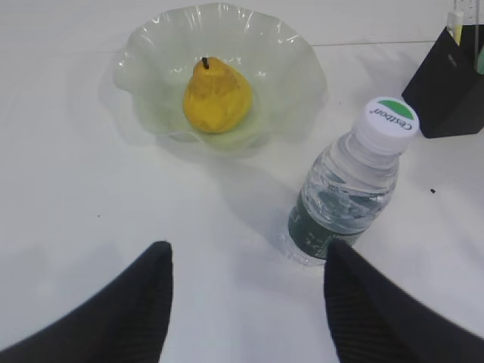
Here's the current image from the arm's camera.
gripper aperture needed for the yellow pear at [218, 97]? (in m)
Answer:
I'd estimate 0.069 m.
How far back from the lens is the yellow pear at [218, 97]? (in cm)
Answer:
The depth is 36.1 cm.
